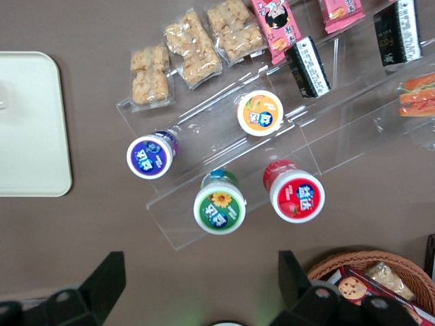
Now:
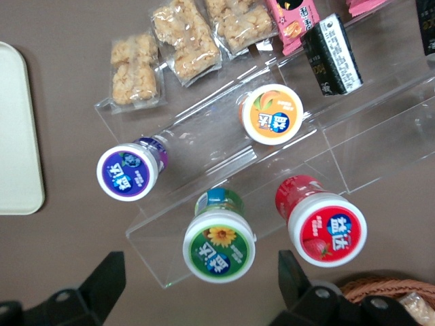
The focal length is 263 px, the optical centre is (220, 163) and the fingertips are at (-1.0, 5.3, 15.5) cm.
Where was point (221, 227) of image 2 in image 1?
[221, 193]
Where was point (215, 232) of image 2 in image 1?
[217, 196]
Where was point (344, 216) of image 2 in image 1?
[308, 186]
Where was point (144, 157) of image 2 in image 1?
[162, 145]
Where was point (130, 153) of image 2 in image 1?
[152, 142]
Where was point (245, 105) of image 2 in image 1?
[239, 106]
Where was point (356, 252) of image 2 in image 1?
[317, 212]
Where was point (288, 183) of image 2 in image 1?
[272, 165]
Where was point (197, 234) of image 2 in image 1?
[204, 198]
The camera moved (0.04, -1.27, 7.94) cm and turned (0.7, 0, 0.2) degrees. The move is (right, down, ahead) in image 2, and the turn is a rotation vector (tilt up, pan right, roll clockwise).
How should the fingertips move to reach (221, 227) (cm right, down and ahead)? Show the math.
In image 1: (221, 193)
Lens distortion: small
Corrected for the turn = (221, 193) rotated by (-0.7, 0, -0.2) degrees = (221, 196)
Shift in y = 196 - 227 = -31 px
Pixels from centre = 196 - 163 = 33 px
Depth = (focal length · move down - pixels from centre · move ahead) / shift = (263 · (-1.27) - 33 · 7.94) / (-31) = (-334.01 - 262.02) / (-31) = -596.03 / (-31) = 19.2 cm
Right of the camera = (x - centre x) · depth / focal length = (221 - 220) · 19.2 / 263 = 0.1 cm
Down from the camera = (y - centre y) · depth / focal length = (227 - 163) · 19.2 / 263 = 4.7 cm
Offset = (right, down, depth) - fingertips = (0.1, 4.7, 19.2) - (-1.0, 5.3, 15.5) = (1.1, -0.6, 3.7) cm
Between the fingers? no
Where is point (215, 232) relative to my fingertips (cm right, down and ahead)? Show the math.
In image 1: (217, 196)
Lens distortion: small
Corrected for the turn = (217, 196) rotated by (-0.7, 0, -0.2) degrees = (217, 199)
Shift in y = 199 - 232 = -33 px
Pixels from centre = 199 - 163 = 36 px
Depth = (focal length · move down - pixels from centre · move ahead) / shift = (263 · (-1.27) - 36 · 7.94) / (-33) = (-334.01 - 285.84) / (-33) = -619.85 / (-33) = 18.8 cm
Right of the camera = (x - centre x) · depth / focal length = (215 - 220) · 18.8 / 263 = -0.4 cm
Down from the camera = (y - centre y) · depth / focal length = (232 - 163) · 18.8 / 263 = 4.9 cm
Offset = (right, down, depth) - fingertips = (-0.4, 4.9, 18.8) - (-1.0, 5.3, 15.5) = (0.6, -0.4, 3.3) cm
Between the fingers? no
